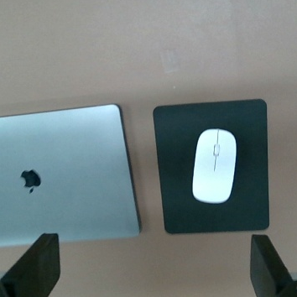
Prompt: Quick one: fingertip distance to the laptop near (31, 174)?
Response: 15.4 in

